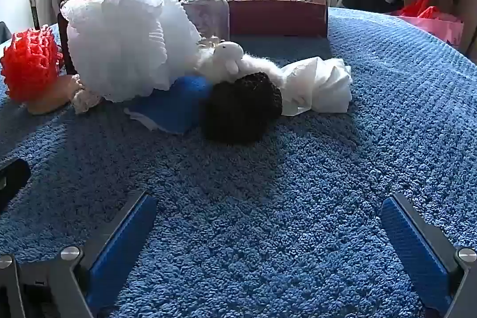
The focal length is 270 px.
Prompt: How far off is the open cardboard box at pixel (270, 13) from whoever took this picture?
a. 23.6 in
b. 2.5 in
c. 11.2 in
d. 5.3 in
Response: c. 11.2 in

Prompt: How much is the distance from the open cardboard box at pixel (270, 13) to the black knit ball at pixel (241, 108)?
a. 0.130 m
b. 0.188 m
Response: b. 0.188 m

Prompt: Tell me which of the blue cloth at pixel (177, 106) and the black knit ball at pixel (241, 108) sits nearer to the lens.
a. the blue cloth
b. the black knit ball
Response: b. the black knit ball

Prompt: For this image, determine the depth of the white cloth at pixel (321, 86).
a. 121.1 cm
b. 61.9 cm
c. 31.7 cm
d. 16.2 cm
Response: d. 16.2 cm

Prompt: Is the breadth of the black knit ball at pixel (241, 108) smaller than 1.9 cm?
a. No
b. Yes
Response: a. No

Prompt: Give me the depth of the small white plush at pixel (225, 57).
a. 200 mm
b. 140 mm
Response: b. 140 mm

